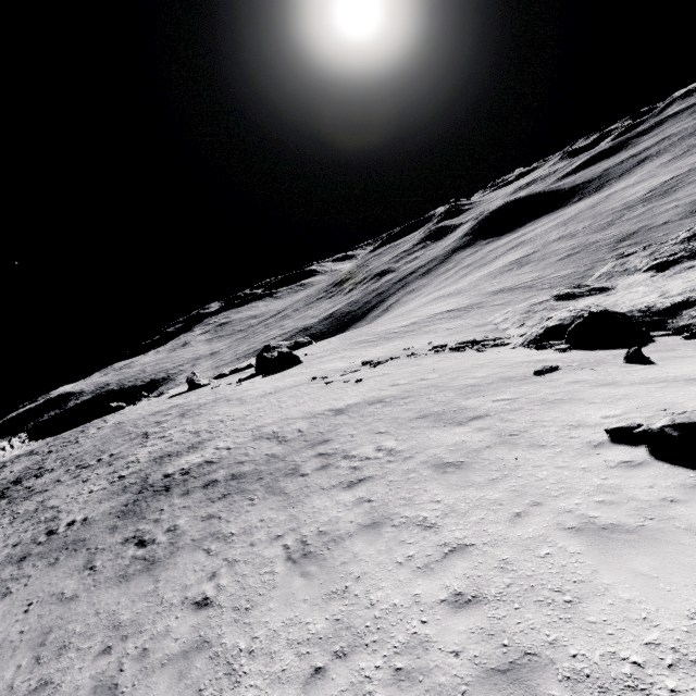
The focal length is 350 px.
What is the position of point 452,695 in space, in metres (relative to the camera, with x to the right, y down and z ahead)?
(1.18, 3.91, 3.92)

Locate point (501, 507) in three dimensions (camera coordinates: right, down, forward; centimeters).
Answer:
(298, 309, 675)

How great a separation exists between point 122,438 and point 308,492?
2693 cm

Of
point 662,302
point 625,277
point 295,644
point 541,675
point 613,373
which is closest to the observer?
point 541,675

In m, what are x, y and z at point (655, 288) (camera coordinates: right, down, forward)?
(22.00, -4.24, 24.92)

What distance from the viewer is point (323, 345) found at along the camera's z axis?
5925 centimetres

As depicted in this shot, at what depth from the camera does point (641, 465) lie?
6293mm

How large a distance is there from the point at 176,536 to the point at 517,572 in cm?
1039

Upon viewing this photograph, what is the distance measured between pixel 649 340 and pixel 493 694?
62.1 feet

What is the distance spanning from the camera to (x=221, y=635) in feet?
21.7

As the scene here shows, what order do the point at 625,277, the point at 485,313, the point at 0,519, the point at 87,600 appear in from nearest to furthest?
1. the point at 87,600
2. the point at 0,519
3. the point at 625,277
4. the point at 485,313

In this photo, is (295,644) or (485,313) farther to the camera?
(485,313)

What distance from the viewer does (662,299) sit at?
21062 mm

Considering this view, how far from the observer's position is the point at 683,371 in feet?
32.7

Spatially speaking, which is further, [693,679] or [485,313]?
[485,313]

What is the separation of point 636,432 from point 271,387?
26603 millimetres

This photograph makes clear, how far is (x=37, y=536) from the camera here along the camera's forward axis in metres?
16.7

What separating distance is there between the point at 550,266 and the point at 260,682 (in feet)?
207

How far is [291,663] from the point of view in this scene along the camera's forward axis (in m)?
5.36

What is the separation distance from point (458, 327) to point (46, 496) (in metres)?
37.8

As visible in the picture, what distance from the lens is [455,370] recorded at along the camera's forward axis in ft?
63.2

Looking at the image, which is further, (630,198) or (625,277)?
(630,198)

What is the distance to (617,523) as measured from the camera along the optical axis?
17.2 ft
